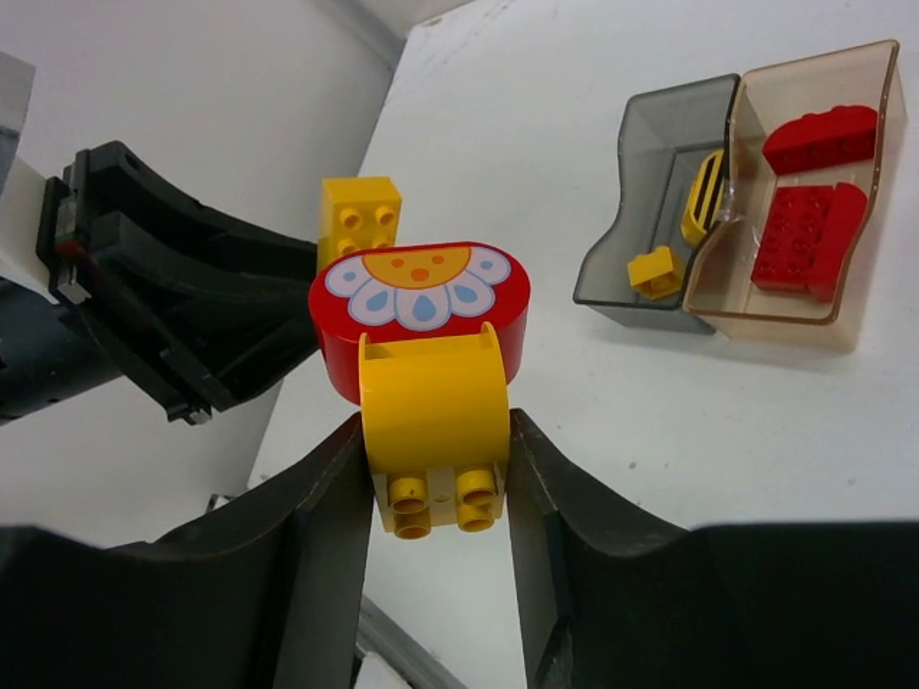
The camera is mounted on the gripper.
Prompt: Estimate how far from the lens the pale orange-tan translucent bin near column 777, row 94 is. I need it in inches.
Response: Around 13.7 inches.

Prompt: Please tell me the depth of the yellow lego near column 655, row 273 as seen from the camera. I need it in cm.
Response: About 38.5 centimeters from the camera.

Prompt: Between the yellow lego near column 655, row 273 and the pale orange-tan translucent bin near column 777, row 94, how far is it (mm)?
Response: Roughly 130 millimeters in a straight line.

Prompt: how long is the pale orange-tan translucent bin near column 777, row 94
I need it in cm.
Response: I'd guess 16.3 centimeters.

